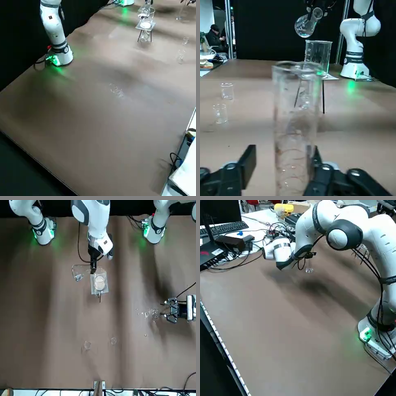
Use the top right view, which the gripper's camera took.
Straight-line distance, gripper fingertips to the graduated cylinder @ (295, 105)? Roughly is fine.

About 6 centimeters straight-line.

